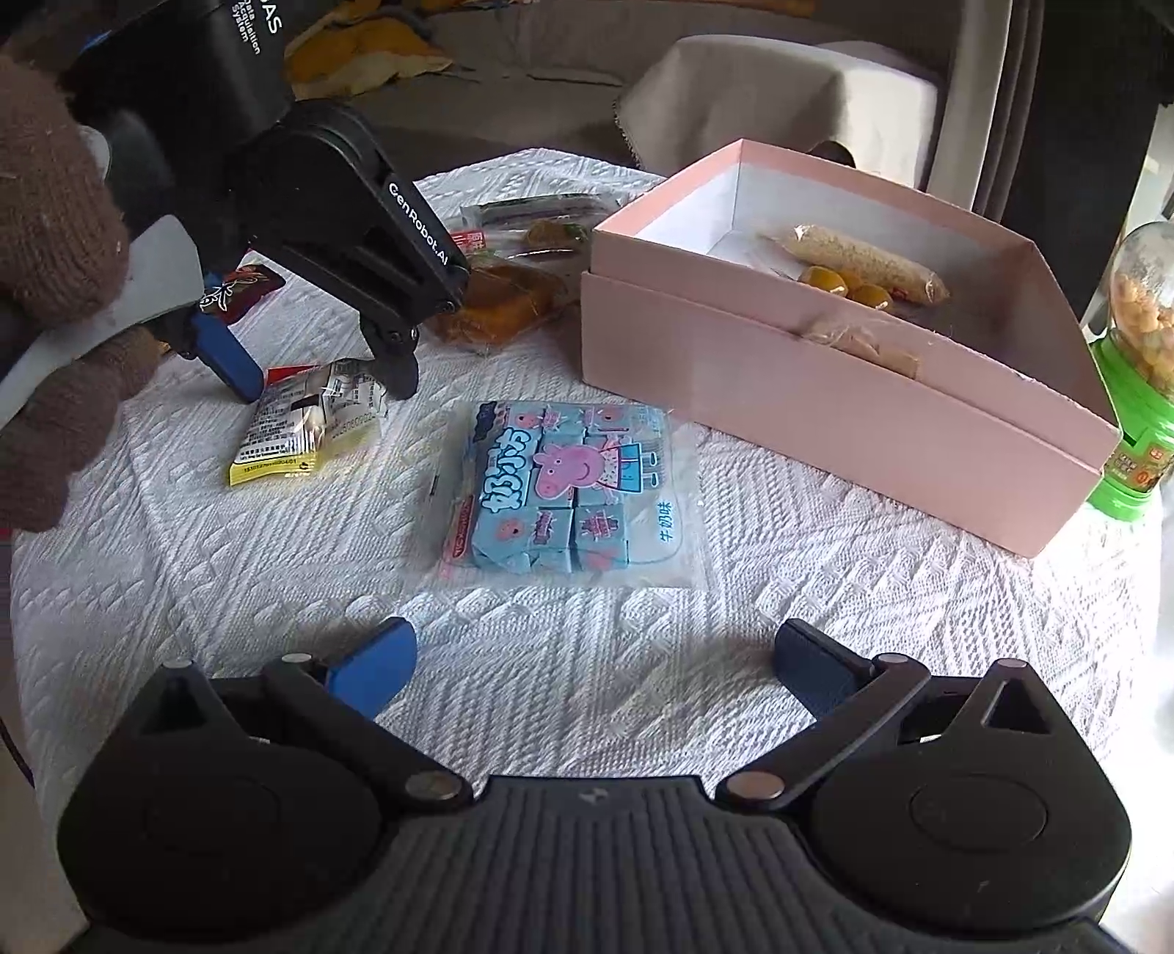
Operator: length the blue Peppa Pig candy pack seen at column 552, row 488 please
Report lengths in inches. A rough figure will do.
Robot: 4 inches
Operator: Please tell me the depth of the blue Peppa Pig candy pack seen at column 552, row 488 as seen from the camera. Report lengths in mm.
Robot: 168 millimetres
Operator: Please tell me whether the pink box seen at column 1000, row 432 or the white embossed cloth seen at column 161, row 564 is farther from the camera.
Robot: The white embossed cloth
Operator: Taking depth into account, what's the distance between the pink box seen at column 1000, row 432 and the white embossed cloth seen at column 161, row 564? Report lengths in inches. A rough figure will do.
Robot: 12 inches
